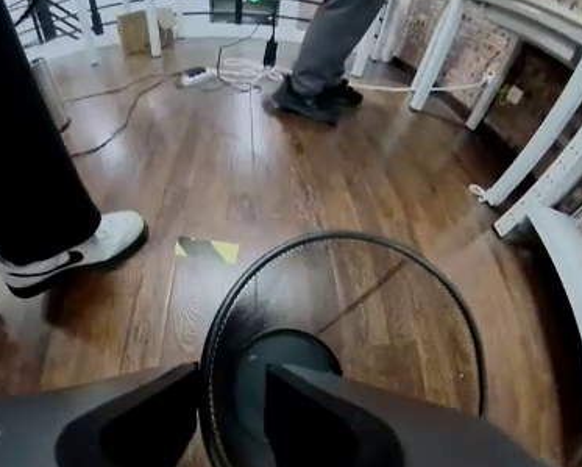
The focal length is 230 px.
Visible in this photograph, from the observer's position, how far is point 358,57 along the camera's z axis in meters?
1.43

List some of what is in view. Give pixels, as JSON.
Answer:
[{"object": "wastebasket", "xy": [409, 313]}]

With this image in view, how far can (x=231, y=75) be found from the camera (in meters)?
1.09

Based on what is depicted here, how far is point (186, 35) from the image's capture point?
5.744 feet

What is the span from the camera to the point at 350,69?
5.108ft

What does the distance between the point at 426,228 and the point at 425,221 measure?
0.03 m

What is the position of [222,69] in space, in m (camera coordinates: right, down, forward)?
(-0.341, -0.925, 1.146)

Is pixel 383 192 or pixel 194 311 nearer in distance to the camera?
pixel 194 311

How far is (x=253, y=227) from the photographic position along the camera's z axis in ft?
1.73

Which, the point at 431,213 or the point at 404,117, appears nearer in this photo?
the point at 431,213

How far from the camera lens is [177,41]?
1597mm

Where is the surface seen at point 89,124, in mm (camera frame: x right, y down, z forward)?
(-763, -458, 677)

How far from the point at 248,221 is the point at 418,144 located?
875mm

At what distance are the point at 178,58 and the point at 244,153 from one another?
1.21m

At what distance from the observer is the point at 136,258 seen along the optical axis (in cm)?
41.5

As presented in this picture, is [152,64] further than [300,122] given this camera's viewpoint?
Yes

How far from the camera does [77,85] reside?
921 mm

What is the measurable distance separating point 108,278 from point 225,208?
30.5 centimetres
